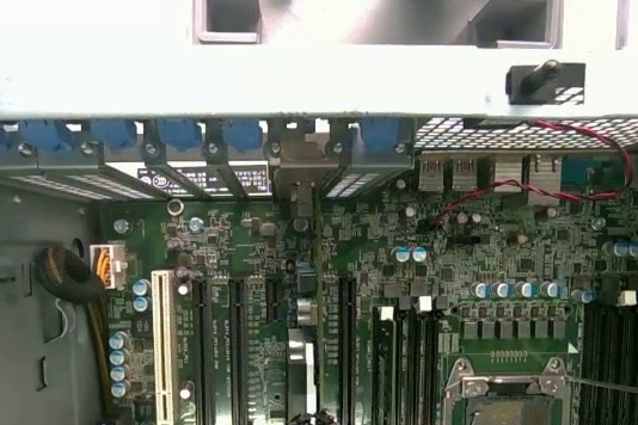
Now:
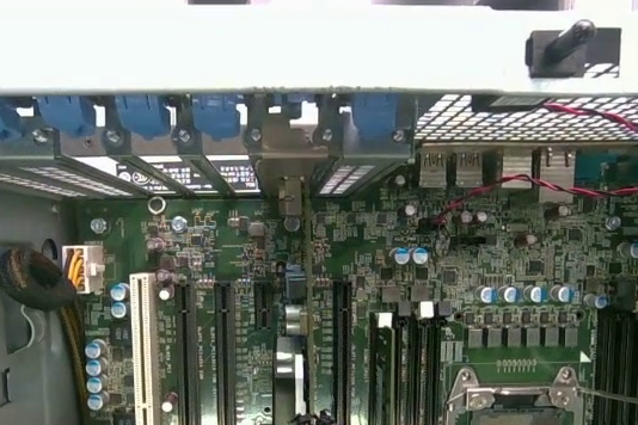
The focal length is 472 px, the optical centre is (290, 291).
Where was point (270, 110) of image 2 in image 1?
[288, 126]
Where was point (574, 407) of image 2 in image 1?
[562, 395]
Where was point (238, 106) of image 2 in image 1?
[260, 123]
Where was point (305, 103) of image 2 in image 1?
[318, 119]
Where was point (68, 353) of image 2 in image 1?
[93, 344]
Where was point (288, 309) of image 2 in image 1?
[300, 302]
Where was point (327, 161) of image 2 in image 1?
[337, 170]
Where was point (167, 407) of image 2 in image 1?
[185, 394]
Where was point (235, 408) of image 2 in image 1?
[248, 396]
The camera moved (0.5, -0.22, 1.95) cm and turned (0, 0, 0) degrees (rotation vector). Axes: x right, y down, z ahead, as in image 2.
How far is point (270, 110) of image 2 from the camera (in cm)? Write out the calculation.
In image 1: (288, 126)
Lens distortion: small
Without the rotation = (288, 126) rotated by (0, 0, 0) degrees = (288, 126)
Disparity in x = 288 - 270 = 18 px
Pixels from centre = 288 - 290 = -2 px
Depth = (focal length * move right - pixels from centre * move ahead) / disparity = (472 * 0.5 - (-2) * 1.95) / 18 = (236 - (-3.9)) / 18 = 239.9 / 18 = 13.3 cm
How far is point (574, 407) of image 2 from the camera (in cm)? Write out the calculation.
In image 1: (562, 395)
Lens distortion: small
Without the rotation = (562, 395) rotated by (0, 0, 0) degrees = (562, 395)
Disparity in x = 562 - 574 = -12 px
Pixels from centre = 562 - 290 = 272 px
Depth = (focal length * move right - pixels from centre * move ahead) / disparity = (472 * 0.5 - 272 * 1.95) / (-12) = (236 - 530.4) / (-12) = -294.4 / (-12) = 24.5 cm
